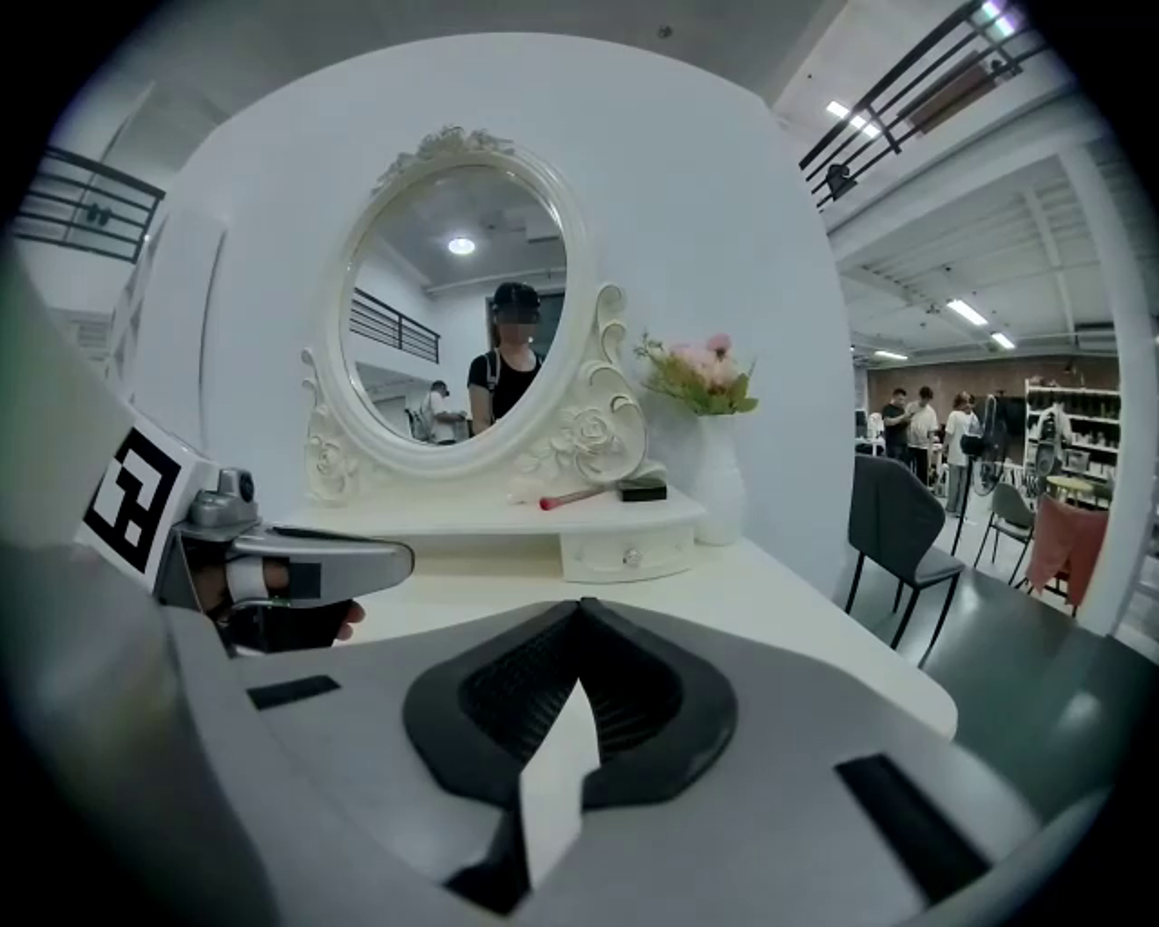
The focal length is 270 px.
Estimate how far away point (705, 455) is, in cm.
40.3
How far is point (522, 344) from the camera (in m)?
0.409
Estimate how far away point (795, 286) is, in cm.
43.4
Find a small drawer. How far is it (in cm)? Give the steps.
Location: (661, 551)
Opposite edges: (561, 561), (691, 550)
Apparent size = √((691 − 561)² + (561 − 550)²) = 130 px
Real size ≈ 16.7 cm
Distance = focal length × real size ÷ apparent size = 270 × 16.7 ÷ 130 = 34.7 cm
